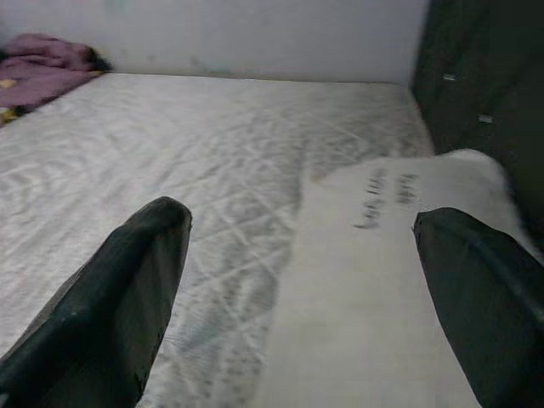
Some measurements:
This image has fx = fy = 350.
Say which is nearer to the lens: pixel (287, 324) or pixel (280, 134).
pixel (287, 324)
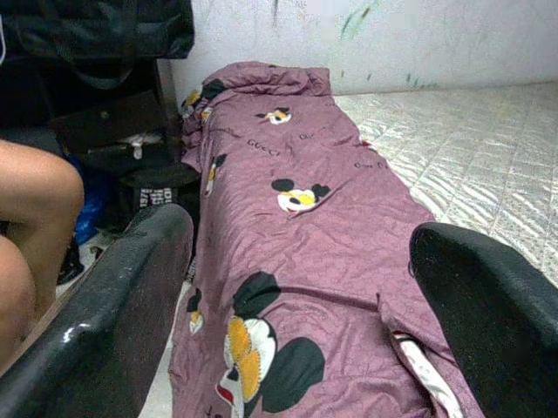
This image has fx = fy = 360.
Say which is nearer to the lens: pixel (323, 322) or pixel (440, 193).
pixel (323, 322)
